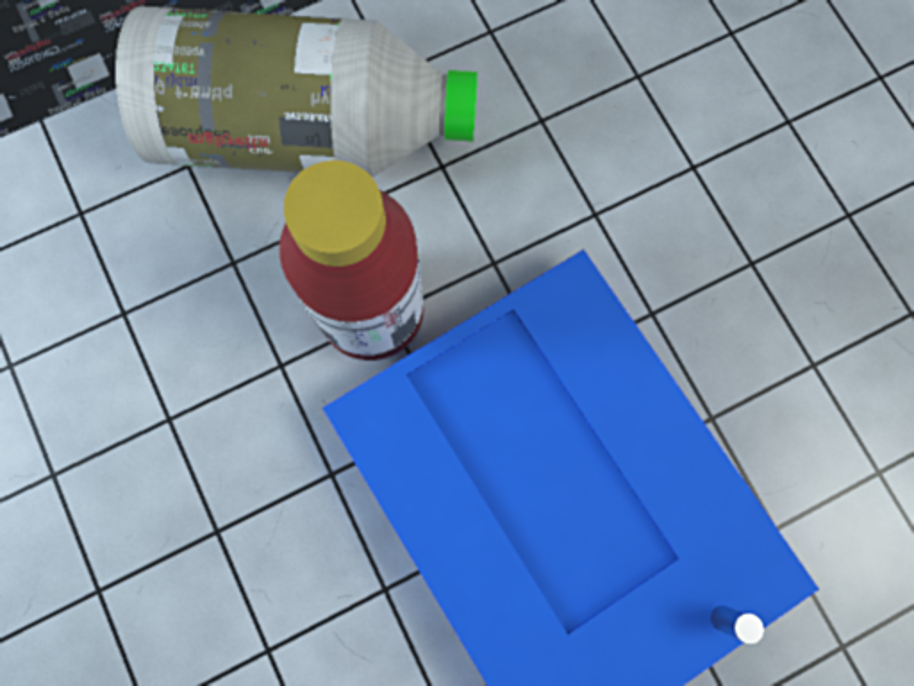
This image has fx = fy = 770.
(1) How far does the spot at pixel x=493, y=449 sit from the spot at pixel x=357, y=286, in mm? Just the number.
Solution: 102
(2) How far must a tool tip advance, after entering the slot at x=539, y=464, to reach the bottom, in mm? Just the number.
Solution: 4
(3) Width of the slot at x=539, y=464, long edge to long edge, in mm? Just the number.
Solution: 54
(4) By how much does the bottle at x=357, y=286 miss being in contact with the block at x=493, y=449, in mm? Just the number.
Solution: 8
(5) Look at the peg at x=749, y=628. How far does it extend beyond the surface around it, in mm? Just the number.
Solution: 27
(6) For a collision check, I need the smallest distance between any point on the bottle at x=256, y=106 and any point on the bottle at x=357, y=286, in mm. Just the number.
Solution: 30
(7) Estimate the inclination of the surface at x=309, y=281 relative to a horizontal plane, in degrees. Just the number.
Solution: 65
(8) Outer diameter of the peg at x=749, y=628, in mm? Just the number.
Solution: 10
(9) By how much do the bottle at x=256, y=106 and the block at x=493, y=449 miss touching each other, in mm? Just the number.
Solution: 67
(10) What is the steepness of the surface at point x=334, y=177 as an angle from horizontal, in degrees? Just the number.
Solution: 0
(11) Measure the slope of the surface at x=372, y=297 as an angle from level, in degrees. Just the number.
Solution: 67
